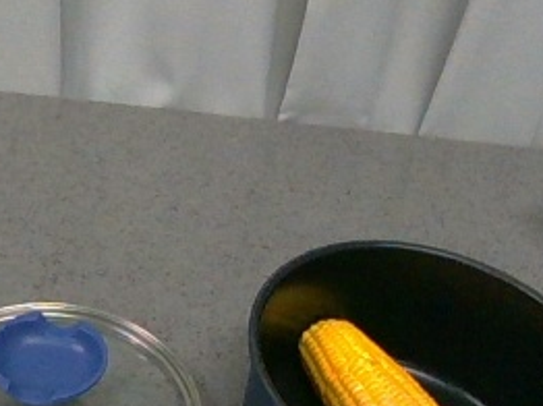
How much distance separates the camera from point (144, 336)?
18.99 inches

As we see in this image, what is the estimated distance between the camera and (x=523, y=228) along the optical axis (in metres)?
0.67

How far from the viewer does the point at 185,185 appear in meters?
0.64

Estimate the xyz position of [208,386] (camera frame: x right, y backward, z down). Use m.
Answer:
(-0.036, -0.470, 0.103)

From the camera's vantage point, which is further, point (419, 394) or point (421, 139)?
point (421, 139)

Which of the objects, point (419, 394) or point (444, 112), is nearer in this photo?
point (419, 394)

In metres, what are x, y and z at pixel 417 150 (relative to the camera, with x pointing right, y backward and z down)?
(0.122, -0.743, -0.046)

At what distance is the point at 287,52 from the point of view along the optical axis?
71.9 cm

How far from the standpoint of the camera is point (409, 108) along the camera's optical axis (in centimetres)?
75.8

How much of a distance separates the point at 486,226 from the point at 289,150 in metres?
0.17

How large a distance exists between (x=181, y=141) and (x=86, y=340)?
1.015 ft

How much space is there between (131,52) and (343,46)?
179mm

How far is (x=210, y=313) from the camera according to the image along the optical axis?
52.0 centimetres

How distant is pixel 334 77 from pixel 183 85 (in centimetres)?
12.9

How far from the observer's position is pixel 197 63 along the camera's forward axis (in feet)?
2.33

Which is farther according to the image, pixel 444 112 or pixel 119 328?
pixel 444 112

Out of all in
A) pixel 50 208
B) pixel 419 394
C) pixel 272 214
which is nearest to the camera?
pixel 419 394

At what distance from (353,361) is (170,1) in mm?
378

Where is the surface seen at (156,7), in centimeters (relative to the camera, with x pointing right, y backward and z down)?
(-9.7, -68.7, -16.4)

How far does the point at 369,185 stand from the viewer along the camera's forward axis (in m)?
0.68

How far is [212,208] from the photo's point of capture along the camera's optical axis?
618 mm

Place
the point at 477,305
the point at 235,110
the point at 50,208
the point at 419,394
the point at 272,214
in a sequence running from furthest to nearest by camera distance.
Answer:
the point at 235,110 > the point at 272,214 > the point at 50,208 > the point at 477,305 > the point at 419,394

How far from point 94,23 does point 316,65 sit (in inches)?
7.56
